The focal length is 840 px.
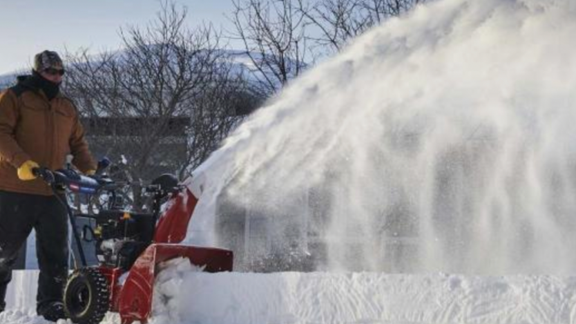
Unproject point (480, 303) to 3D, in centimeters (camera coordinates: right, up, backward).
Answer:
(90, -66, -397)

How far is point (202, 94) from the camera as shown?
13.5 meters

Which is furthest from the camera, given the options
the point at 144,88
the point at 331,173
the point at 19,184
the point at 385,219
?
the point at 144,88

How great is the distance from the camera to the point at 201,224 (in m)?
7.13

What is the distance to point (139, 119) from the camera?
1328 cm

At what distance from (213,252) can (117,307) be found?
0.68m

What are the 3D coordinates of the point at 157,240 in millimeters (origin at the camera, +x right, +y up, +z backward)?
(-811, -484, -5223)

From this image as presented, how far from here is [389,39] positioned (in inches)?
260

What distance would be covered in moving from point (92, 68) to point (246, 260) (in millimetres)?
4481

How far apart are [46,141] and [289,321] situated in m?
2.44

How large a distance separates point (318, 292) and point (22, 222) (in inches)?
93.7

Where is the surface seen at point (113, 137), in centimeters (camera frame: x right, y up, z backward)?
(-267, 37, -1290)

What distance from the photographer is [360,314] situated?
430 centimetres

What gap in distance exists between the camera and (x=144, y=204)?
12.1 metres

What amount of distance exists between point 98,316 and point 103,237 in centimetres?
64

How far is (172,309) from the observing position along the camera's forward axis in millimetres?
4754

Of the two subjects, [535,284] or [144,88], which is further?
[144,88]

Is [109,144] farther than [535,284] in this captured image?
Yes

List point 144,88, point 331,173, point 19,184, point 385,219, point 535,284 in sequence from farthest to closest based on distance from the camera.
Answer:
point 144,88
point 385,219
point 331,173
point 19,184
point 535,284

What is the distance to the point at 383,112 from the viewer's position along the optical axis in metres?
7.44

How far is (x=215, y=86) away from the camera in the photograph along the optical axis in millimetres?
13520

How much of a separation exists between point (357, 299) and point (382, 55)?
109 inches

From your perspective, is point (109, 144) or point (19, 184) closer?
point (19, 184)
